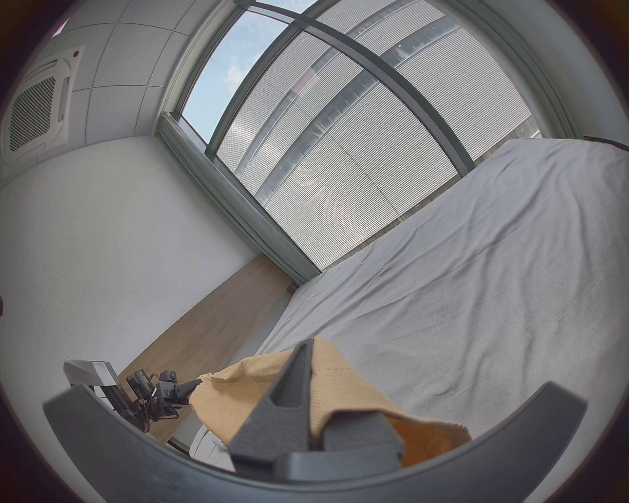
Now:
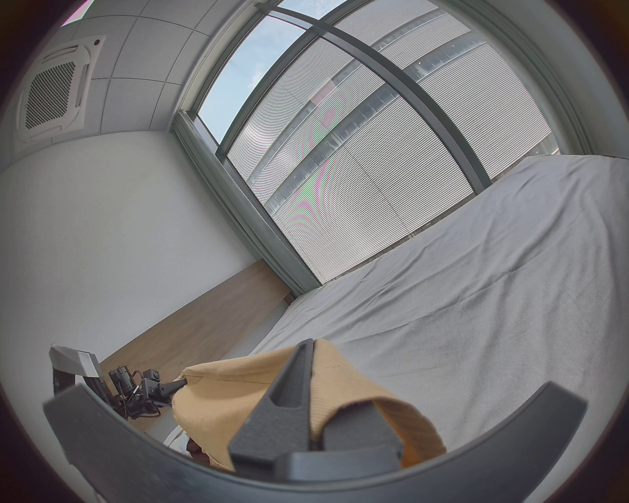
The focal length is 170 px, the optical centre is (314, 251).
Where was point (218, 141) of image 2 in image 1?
[206, 141]
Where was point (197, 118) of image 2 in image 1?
[181, 119]
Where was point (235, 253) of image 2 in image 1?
[235, 250]
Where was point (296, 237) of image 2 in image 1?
[293, 228]
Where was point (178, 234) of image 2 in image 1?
[177, 237]
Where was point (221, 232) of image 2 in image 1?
[220, 230]
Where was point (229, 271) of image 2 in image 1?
[232, 268]
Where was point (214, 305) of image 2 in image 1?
[223, 302]
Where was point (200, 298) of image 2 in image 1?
[208, 296]
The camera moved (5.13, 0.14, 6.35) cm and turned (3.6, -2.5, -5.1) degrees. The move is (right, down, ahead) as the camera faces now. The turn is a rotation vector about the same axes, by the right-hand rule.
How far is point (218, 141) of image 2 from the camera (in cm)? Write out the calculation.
In image 1: (206, 141)
Lens distortion: too large to triangulate
Depth ≈ 150.7 cm
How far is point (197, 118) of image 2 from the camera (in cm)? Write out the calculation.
In image 1: (181, 119)
Lens distortion: too large to triangulate
Depth ≈ 150.3 cm
